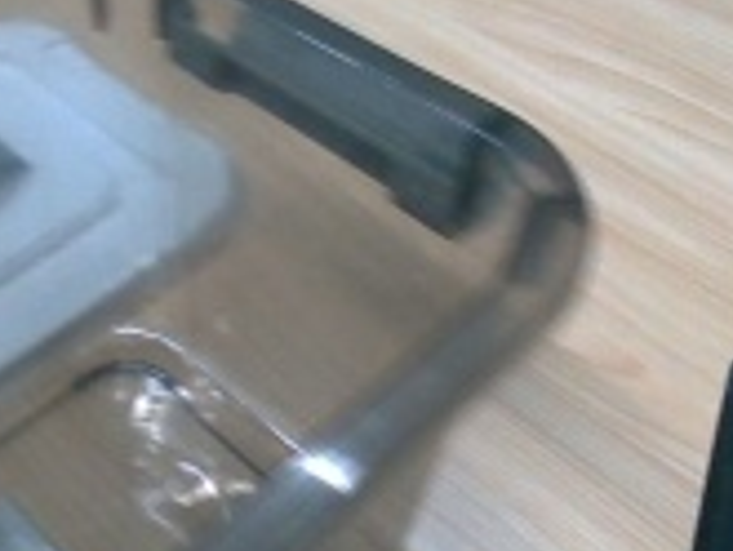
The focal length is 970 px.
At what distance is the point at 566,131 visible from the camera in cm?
39.6

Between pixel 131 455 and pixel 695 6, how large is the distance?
0.33 metres

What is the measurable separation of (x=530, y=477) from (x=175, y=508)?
4.06 inches

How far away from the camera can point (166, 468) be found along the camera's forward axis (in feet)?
0.91

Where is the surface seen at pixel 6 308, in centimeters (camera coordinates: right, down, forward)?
(-12.1, 1.1, 31.2)

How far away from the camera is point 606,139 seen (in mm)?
393

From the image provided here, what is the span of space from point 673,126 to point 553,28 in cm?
7.6

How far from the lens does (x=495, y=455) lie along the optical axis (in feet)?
0.95

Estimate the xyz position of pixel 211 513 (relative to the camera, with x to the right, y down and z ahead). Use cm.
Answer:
(-4.4, 6.8, 26.8)

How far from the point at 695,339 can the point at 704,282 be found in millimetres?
27

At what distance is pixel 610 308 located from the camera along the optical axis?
0.33 metres

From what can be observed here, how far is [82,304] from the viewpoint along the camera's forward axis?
12.49 inches

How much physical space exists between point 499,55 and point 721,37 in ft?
0.32

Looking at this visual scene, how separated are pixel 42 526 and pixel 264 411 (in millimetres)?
75

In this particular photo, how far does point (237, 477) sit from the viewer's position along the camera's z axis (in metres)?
0.28

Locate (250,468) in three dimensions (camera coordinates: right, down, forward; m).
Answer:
(-0.034, 0.057, 0.279)

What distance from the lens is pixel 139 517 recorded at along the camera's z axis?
0.869 feet

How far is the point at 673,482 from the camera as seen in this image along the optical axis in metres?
0.29
